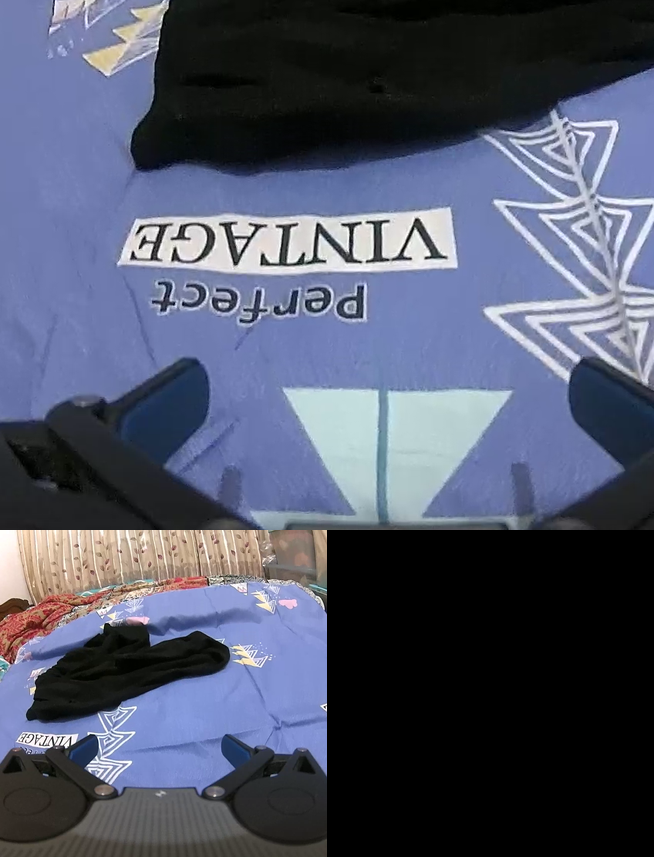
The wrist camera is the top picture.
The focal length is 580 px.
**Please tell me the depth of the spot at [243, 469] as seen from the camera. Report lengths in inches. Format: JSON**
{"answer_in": 8.0}

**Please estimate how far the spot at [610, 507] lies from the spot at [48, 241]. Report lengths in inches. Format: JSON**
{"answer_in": 11.9}

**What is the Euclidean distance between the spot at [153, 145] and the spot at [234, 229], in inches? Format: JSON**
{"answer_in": 3.0}

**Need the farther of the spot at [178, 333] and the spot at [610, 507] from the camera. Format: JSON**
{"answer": "spot at [178, 333]"}

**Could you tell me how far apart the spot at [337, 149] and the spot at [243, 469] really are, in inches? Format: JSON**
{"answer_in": 6.9}

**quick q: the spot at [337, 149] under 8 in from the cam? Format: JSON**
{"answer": false}

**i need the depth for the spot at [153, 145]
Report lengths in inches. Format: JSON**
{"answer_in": 12.1}

